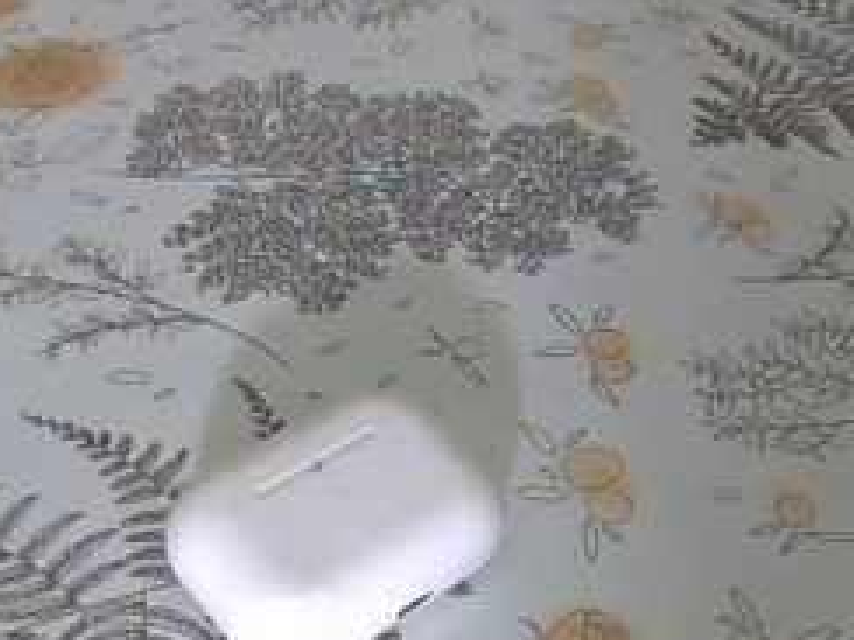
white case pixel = [337, 533]
